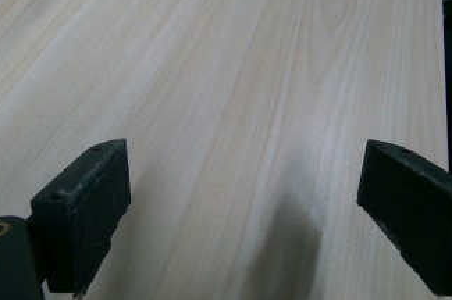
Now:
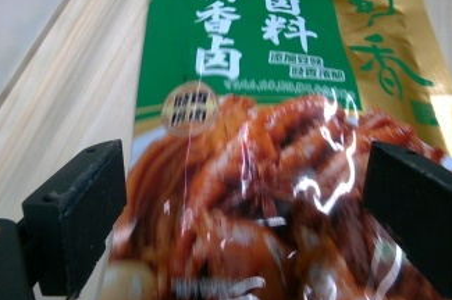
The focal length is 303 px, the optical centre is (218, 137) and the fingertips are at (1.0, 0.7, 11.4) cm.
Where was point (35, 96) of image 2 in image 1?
out of view
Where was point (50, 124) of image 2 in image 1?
[35, 9]
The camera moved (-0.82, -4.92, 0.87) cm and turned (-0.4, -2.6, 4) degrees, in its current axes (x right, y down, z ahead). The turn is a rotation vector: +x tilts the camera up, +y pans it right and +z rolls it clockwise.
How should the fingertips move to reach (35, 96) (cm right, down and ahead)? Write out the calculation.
Same point in image 1: out of view, so can't triangulate
Depth ≈ 13.9 cm
Right of the camera = (x − centre x) × depth / focal length = (35 − 218) × 13.9 / 303 = -8.4 cm
Down from the camera = (y − centre y) × depth / focal length = (96 − 137) × 13.9 / 303 = -1.9 cm
Offset = (right, down, depth) − fingertips = (-8.4, -1.9, 13.9) − (1.0, 0.7, 11.4) = (-9.4, -2.6, 2.5) cm
Between the fingers? no
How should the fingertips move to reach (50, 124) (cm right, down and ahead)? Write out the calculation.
Same point in image 1: (35, 9)
Lens distortion: small
With the camera's turn undone = (35, 9) rotated by (0.4, 2.6, -4) degrees = (45, 22)
Parallax in y = 22 − 124 = -102 px
Pixels from centre = 22 − 137 = -115 px
Depth = (focal length × move down − pixels from centre × move ahead) / parallax = (303 × (-4.92) − (-115) × 0.87) / (-102) = (-1490.76 − (-100.05)) / (-102) = -1390.71 / (-102) = 13.6 cm
Right of the camera = (x − centre x) × depth / focal length = (50 − 218) × 13.6 / 303 = -7.5 cm
Down from the camera = (y − centre y) × depth / focal length = (124 − 137) × 13.6 / 303 = -0.6 cm
Offset = (right, down, depth) − fingertips = (-7.5, -0.6, 13.6) − (1.0, 0.7, 11.4) = (-8.5, -1.3, 2.2) cm
Between the fingers? no
